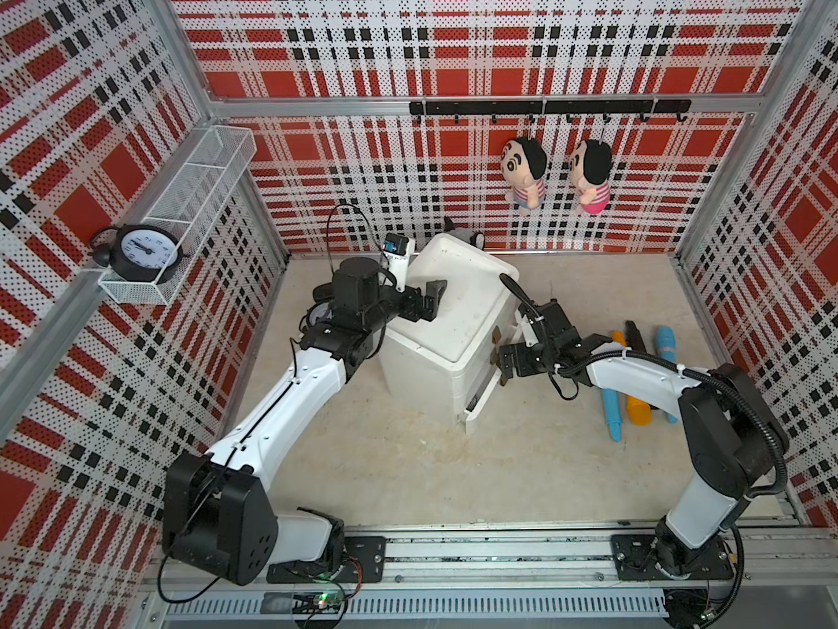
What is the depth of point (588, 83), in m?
0.90
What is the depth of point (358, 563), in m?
0.74
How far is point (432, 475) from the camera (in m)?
0.84
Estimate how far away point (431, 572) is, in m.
0.74
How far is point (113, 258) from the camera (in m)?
0.62
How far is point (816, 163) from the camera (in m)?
0.81
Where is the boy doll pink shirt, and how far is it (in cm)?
(591, 160), 95.4 cm
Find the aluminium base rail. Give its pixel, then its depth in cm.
(560, 580), 73.5 cm
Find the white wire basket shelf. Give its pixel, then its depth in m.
(188, 203), 0.802 m
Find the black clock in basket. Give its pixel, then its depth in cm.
(146, 252), 65.0 cm
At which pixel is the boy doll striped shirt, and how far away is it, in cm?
(524, 160), 92.9 cm
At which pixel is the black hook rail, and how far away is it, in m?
(642, 107), 0.906 m
